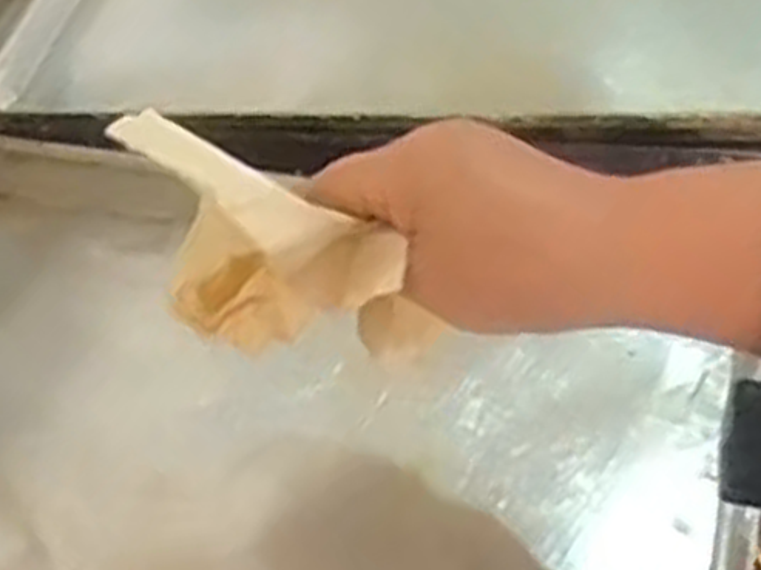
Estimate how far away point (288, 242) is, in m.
0.387
